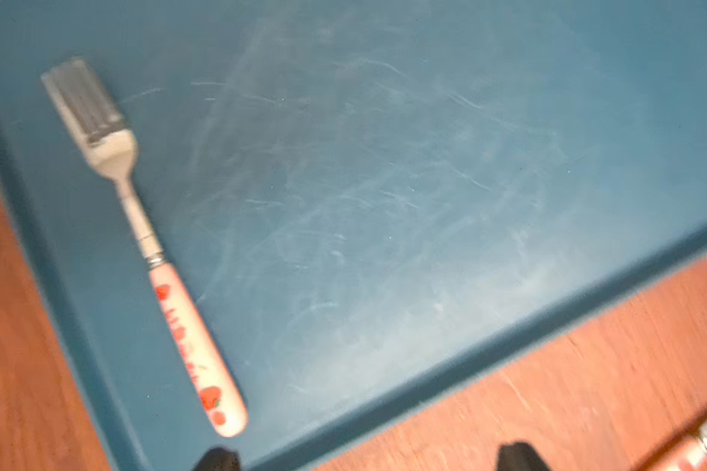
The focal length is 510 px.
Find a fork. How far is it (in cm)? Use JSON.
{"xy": [90, 115], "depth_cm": 24.6}
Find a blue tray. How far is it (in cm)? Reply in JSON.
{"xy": [420, 40], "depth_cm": 26.4}
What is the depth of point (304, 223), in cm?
25.4
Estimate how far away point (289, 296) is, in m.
0.251
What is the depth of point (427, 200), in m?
0.259
